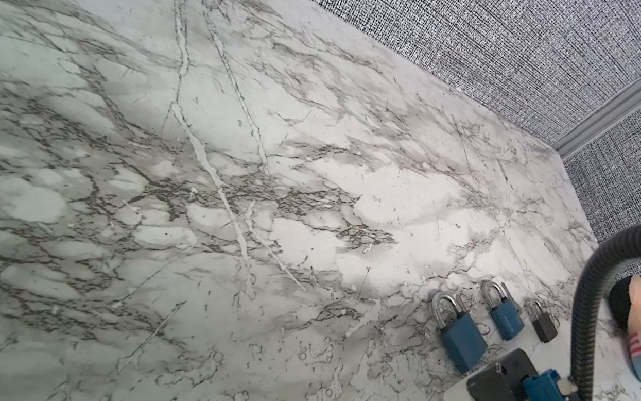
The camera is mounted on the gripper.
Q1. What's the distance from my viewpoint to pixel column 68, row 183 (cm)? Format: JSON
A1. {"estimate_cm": 24.8}

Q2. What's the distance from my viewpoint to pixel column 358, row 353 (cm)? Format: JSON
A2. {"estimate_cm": 26.4}

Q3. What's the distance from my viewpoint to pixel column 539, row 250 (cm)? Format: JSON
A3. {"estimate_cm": 47.4}

